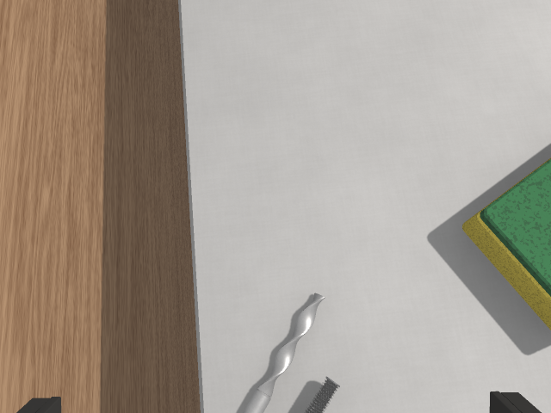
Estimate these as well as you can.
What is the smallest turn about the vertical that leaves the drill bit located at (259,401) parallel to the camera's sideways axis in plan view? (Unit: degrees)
59°
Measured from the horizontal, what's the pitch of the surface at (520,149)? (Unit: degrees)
0°
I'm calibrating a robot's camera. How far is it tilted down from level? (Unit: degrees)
71°
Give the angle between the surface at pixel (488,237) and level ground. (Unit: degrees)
88°
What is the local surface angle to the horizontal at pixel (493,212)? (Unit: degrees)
1°
